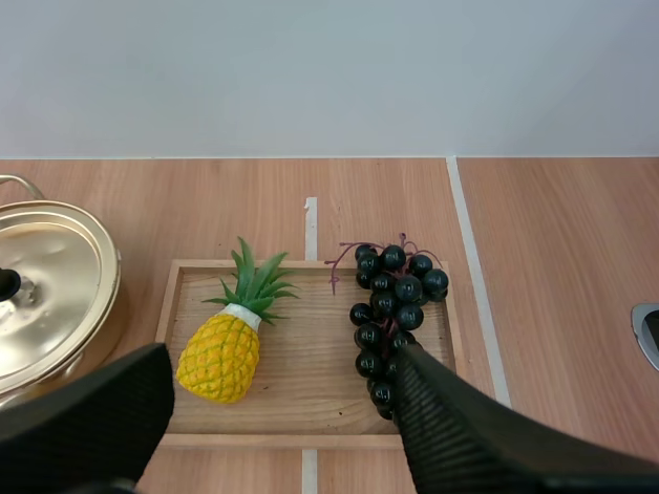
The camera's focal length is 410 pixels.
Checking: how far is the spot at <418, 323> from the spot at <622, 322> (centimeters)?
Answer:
22.3
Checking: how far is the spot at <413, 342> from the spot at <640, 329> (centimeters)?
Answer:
23.6
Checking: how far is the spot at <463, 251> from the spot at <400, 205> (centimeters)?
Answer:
8.4
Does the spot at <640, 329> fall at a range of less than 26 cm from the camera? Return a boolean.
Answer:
false
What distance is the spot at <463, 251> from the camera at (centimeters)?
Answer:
41.8
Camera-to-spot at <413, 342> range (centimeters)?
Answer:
30.8
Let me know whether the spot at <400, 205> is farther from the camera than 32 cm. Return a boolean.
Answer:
true
